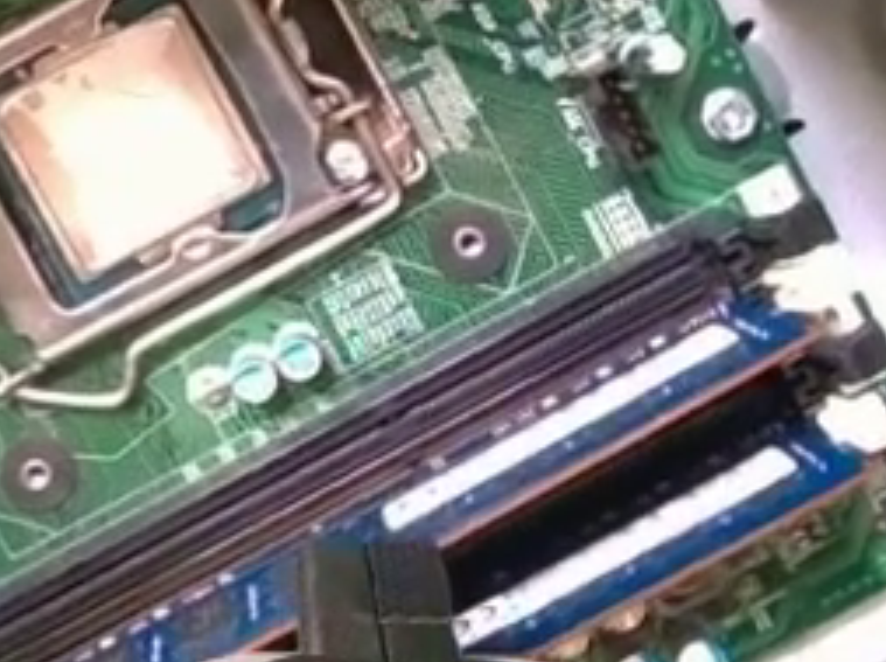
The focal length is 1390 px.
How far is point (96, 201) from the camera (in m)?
0.20
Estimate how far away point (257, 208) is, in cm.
20.6
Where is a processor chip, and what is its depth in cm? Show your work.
Position in the image: (131, 148)
Edge pixels: (31, 193), (226, 89)
Size in pixels = √((226 - 31)² + (193 - 89)²) = 221 px
Actual size ≈ 3.2 cm
Distance from the camera = focal length · actual size / size in pixels = 1390 · 3.2 / 221 = 20.1 cm
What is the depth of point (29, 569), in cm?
21.4
